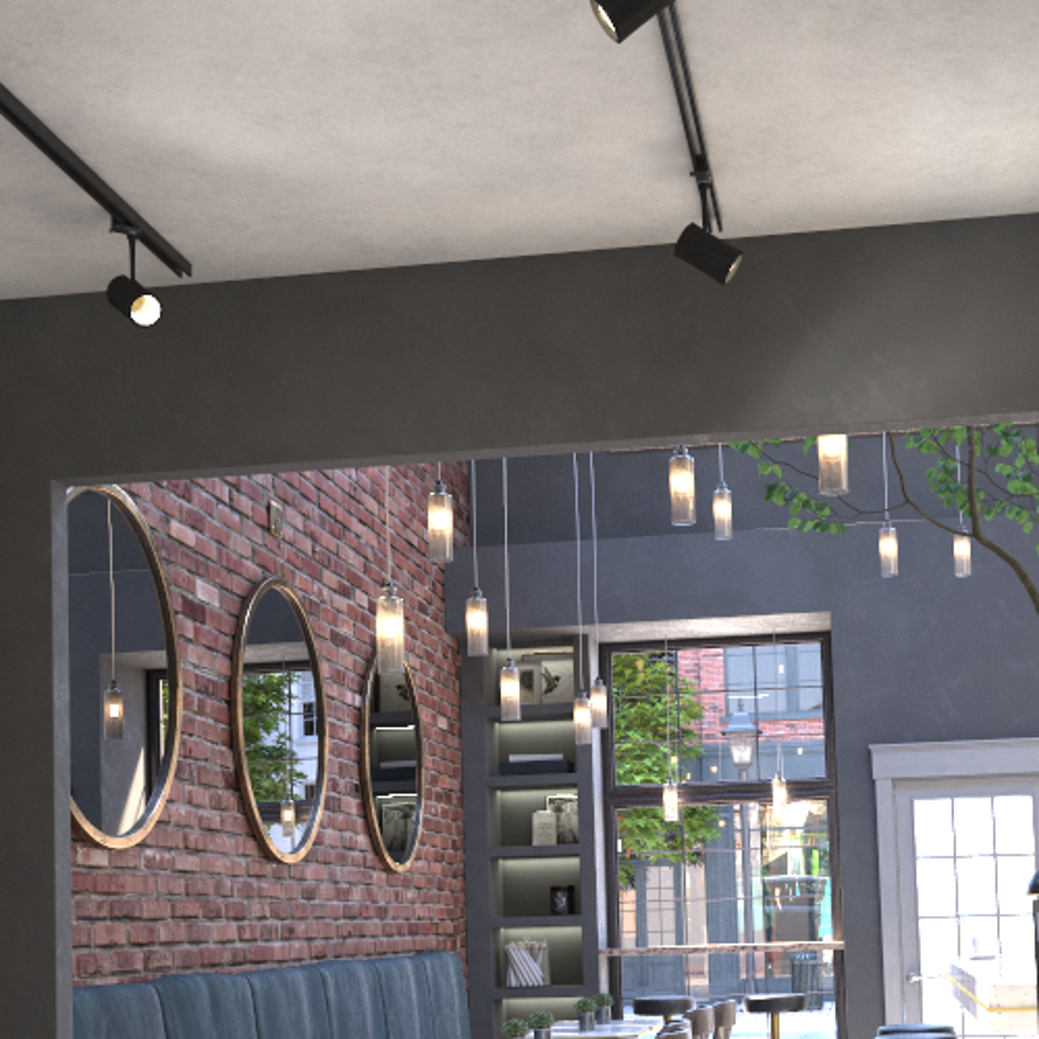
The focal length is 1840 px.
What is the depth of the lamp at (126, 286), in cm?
437.9
